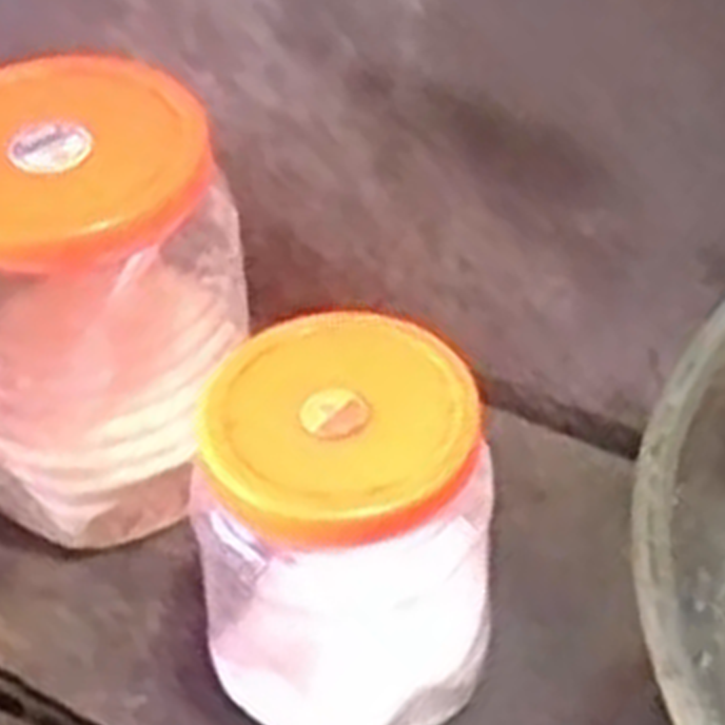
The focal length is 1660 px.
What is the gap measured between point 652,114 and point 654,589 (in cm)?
27.9

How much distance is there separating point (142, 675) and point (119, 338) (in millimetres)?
129

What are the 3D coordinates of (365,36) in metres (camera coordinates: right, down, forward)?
(0.001, -0.128, 0.646)

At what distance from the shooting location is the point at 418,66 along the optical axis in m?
0.642

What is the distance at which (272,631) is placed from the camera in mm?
618

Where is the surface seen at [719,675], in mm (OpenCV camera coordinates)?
(88, 77, 416)

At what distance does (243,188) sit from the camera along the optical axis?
748 millimetres

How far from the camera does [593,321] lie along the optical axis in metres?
0.685

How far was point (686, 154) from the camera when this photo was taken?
612 mm

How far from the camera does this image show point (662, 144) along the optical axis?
617 millimetres

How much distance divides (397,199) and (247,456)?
0.195 metres

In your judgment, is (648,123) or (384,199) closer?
(648,123)

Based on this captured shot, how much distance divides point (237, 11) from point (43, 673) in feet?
0.901

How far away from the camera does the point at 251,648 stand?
620mm

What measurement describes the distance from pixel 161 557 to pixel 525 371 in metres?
0.174

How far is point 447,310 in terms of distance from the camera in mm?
717

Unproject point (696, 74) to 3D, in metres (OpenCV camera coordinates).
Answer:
(0.120, -0.103, 0.590)

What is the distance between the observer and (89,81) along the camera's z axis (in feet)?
1.999

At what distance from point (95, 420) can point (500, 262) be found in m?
0.182
